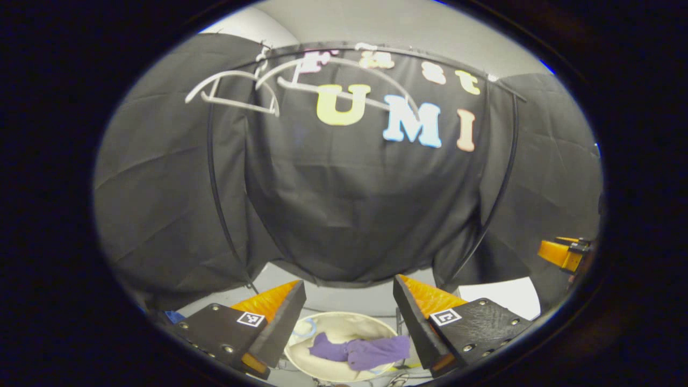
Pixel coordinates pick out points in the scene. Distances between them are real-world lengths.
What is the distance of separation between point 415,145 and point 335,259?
3.118 feet

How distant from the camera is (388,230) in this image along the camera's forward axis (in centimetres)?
101.3

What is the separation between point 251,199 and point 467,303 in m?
1.254

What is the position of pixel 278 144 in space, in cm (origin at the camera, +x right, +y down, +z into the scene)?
(-40.0, -35.9, 94.1)

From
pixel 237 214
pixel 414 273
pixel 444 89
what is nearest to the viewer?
pixel 444 89

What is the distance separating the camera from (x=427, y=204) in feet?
3.098

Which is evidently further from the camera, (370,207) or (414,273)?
(414,273)

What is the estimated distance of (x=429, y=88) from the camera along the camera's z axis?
2.302ft

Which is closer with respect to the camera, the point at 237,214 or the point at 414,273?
the point at 237,214

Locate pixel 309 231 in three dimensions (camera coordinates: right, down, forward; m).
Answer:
(-0.216, 0.249, 1.043)

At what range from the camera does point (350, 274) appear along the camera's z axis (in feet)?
3.682

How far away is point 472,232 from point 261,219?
158.7 centimetres

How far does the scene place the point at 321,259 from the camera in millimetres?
1104

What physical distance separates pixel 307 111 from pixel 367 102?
35.1cm

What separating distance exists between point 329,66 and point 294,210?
42.22 inches

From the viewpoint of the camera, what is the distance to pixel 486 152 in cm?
76.7

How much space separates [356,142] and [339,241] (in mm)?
680

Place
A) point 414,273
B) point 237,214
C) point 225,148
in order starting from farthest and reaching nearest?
point 414,273 → point 237,214 → point 225,148

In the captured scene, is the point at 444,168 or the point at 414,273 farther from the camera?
the point at 414,273

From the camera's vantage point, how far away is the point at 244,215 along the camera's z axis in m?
1.046

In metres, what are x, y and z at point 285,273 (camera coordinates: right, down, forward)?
(-0.431, 0.645, 1.093)

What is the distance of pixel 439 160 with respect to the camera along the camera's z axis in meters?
0.827

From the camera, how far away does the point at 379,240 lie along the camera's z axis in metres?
1.039
